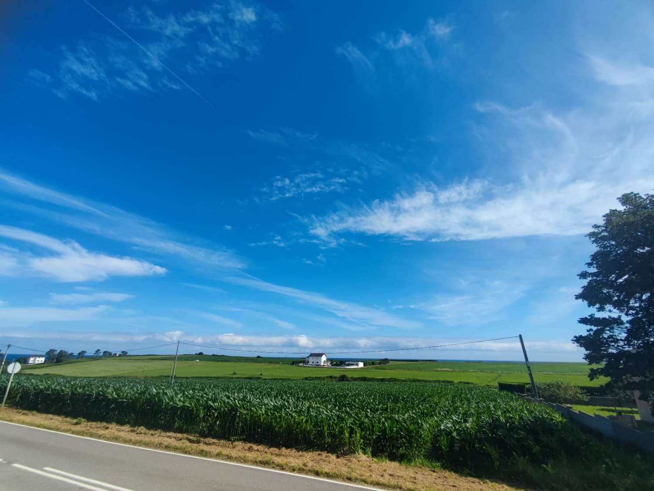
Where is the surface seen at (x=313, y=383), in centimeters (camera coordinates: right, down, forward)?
(-199, 2002, 4428)

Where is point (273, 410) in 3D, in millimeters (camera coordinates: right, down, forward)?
(-2380, 7295, 13492)

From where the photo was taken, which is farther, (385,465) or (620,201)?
(620,201)

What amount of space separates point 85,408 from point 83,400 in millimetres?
492

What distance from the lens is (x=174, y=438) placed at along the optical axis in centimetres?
1295

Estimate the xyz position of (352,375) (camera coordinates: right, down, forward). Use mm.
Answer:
(6040, 30199, 71062)

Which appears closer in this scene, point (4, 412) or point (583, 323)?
point (583, 323)

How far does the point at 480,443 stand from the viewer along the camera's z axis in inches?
421

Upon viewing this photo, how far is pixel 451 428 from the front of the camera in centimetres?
1122

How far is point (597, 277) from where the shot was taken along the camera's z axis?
13836 mm

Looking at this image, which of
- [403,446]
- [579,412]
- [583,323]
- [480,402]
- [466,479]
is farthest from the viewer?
[480,402]

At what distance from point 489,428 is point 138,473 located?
1143 centimetres

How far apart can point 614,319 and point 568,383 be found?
35045 mm

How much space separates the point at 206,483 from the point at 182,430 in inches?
327

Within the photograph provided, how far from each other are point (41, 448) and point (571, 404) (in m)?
44.5

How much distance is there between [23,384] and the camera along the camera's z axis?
23609 millimetres

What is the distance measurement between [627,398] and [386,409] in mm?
21036

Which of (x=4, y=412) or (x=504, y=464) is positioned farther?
(x=4, y=412)

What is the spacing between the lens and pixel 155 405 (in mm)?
15711

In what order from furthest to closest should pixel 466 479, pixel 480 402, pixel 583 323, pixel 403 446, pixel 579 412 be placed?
pixel 480 402
pixel 579 412
pixel 583 323
pixel 403 446
pixel 466 479

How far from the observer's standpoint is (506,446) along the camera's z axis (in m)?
10.7

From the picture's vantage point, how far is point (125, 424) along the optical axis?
15.9m

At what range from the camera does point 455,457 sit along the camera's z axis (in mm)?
10711
